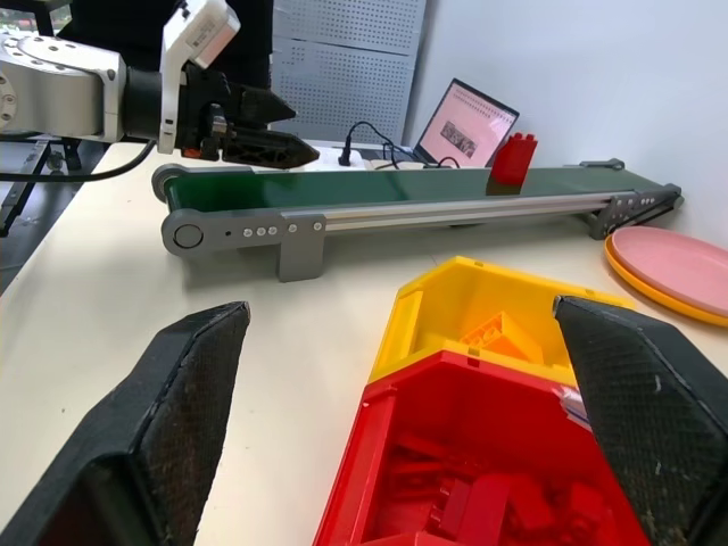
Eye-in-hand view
Checking: how far is the spot at (497, 163) from my camera right now in cm? Leave out the unit.

54.4

I'd like to know the distance between the spot at (497, 163) and the spot at (590, 487). Report lengths in cm. Leave out the unit.

39.4

In the actual world, the spot at (280, 290) is how far from the spot at (456, 387) in cm? Leave out the unit.

21.0

Give the depth of the spot at (280, 290) relative to the camera. Report lengths in cm. Leave out the unit.

41.0

Please estimate how far the spot at (431, 519) lies from the spot at (278, 229). Report lengths in cm. Leave out the unit.

25.3

